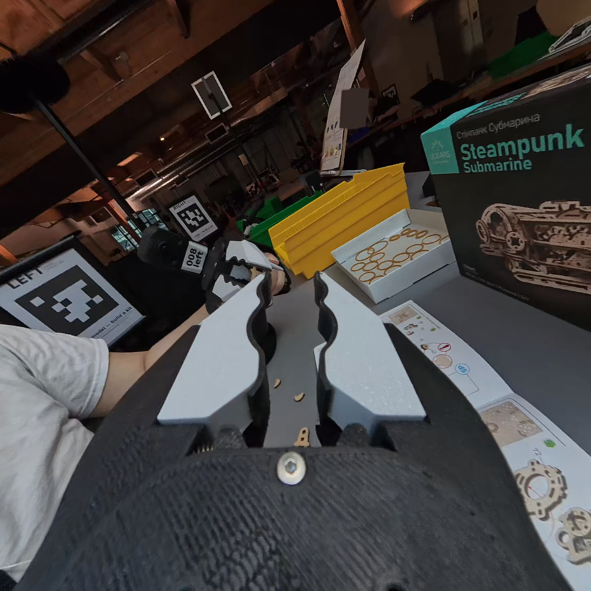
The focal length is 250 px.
Estimate, in the real 3D scene, the distance from the point at [413, 155] to the point at [169, 351]. Measure in mm. Tell me briefly.
That's roughly 4753 millimetres.
For this image, determine the depth of the point at [117, 25]. Measure in mm. Tell me briefly.
The camera is 2685 millimetres from the point at [117, 25].
Work out how far the point at [424, 323] is from the point at [392, 249]. Measure in mm. Tell me briefly.
Close to 213 millimetres.
Please determine how far apart the point at [117, 25] and the point at [555, 47] are. Measure in mm. Tell me briefly.
Approximately 3920 millimetres.
